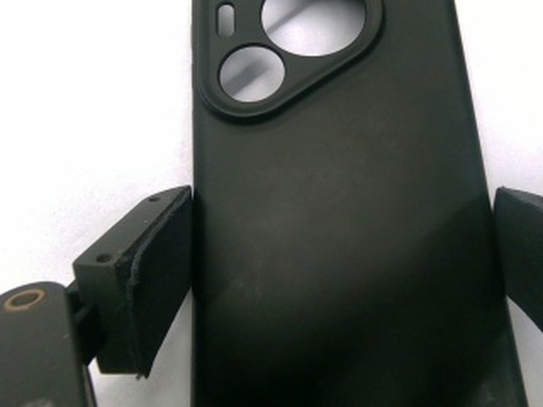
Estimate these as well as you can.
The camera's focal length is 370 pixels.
From the camera, how far is the spot at (233, 375)? (Unit: inches) A rough figure will do. Number only.
=> 3
between the spot at (172, 56) and the spot at (279, 302) which is further from camera
=> spot at (172, 56)
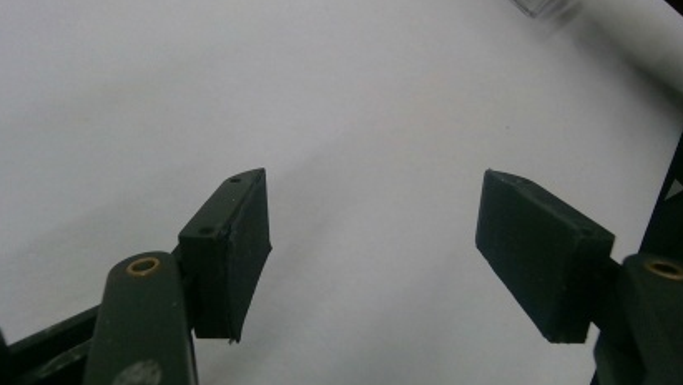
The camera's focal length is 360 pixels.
From the camera, how far is the spot at (565, 306)? (Unit: inches) A rough figure will do. Number only.
=> 3
between the spot at (250, 282) and the spot at (456, 163) which is further from camera
=> spot at (456, 163)
